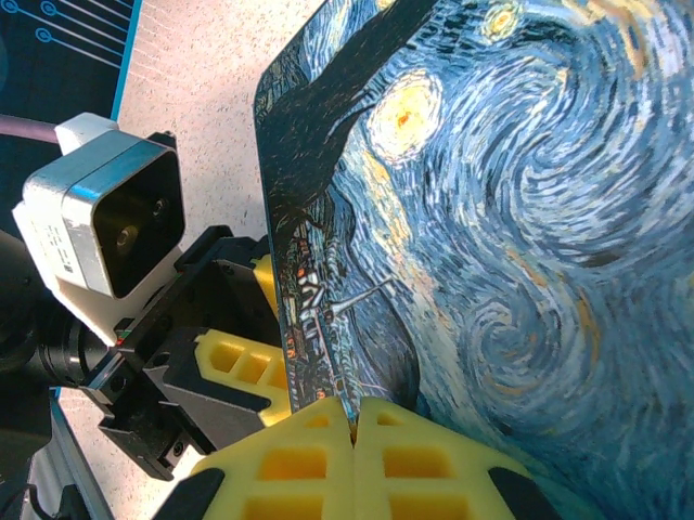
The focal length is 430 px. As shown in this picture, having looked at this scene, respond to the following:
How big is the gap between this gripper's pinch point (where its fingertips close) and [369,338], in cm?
2.1

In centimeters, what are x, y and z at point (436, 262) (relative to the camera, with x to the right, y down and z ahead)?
(2.0, 0.0, 9.5)

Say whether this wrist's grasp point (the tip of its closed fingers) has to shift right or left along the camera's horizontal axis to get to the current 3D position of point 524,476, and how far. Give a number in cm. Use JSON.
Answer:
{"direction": "right", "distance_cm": 2.4}

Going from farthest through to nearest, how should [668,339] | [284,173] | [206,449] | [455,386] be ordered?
[206,449], [284,173], [455,386], [668,339]

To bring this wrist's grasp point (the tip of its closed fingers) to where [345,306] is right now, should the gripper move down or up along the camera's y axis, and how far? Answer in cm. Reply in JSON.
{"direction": "up", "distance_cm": 2.4}

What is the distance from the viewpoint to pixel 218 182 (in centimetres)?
33.6

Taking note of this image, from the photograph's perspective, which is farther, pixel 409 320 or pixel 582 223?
pixel 409 320

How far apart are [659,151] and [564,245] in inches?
0.80

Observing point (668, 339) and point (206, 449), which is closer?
point (668, 339)

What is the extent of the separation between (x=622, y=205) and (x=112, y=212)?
0.126 m

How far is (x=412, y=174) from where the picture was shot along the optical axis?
102 mm

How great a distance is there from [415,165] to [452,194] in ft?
0.045

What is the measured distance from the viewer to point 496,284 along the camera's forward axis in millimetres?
84

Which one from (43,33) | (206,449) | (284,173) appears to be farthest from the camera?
(43,33)

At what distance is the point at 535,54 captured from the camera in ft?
0.271

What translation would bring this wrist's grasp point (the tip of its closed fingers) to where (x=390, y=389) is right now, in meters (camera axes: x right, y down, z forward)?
(0.008, -0.006, 0.006)

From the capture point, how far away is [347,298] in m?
0.112

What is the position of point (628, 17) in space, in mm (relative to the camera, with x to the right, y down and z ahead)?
(48, -42, 72)

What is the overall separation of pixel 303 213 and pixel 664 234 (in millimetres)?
91

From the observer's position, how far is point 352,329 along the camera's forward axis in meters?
0.109

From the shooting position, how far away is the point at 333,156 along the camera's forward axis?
123 mm

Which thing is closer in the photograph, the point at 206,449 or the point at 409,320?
the point at 409,320

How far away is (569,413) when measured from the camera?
0.233 feet

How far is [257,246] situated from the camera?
0.187 meters

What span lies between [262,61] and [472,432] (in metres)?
0.309

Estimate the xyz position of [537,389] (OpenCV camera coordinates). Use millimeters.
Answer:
(34, 22, 75)

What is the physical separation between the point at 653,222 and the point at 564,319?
21 mm
